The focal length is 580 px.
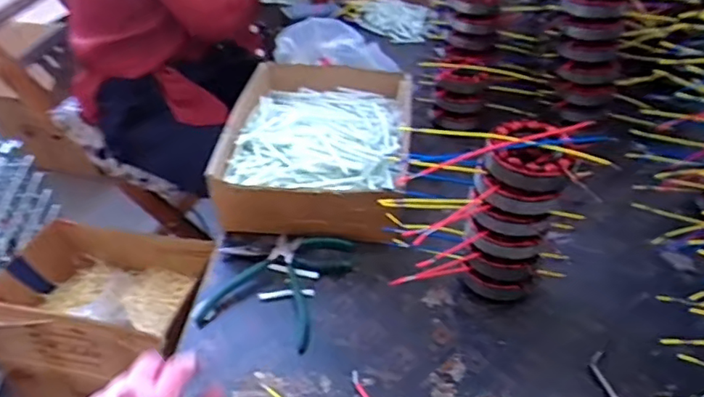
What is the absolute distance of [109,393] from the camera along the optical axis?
0.42 m

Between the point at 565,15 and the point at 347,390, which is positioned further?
the point at 565,15

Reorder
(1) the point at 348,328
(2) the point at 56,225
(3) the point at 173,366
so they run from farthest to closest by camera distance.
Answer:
(2) the point at 56,225, (1) the point at 348,328, (3) the point at 173,366

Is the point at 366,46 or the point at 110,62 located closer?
the point at 366,46

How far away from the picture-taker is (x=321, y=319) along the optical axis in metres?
0.63

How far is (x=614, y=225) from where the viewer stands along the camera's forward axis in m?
0.76

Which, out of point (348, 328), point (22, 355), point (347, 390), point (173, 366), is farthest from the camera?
point (22, 355)

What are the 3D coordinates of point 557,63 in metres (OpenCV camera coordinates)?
(0.313, -0.205, 0.875)

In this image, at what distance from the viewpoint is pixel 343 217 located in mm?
697

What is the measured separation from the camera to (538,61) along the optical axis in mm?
916

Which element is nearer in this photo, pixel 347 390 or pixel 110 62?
pixel 347 390

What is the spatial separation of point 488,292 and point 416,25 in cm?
72.0

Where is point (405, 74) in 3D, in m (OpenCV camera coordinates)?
(0.082, -0.190, 0.884)

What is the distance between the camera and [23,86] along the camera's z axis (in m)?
1.10

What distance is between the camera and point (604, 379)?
1.857ft

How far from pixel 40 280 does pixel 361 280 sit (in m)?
0.79

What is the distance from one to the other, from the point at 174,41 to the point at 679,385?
3.117ft

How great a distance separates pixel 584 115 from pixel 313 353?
0.55m

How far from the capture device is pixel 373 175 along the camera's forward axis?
2.345 feet

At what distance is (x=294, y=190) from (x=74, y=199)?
4.465ft

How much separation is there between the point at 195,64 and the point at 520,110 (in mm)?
636

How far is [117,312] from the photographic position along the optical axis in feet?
3.51

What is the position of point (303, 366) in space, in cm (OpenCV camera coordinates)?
(-5.0, 17.1, 58.9)
